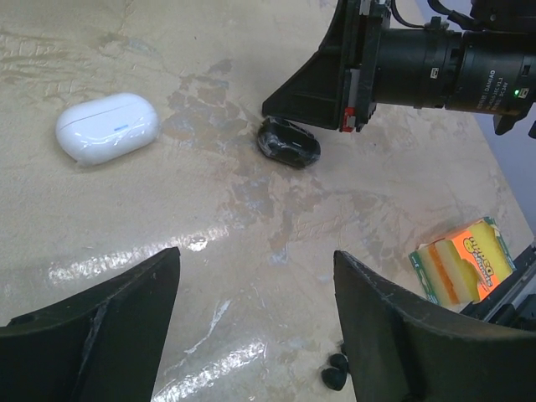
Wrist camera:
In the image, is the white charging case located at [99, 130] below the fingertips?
no
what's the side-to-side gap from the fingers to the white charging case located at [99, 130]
10.1 centimeters left
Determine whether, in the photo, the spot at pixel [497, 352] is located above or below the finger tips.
below
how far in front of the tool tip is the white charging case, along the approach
9.1 centimeters
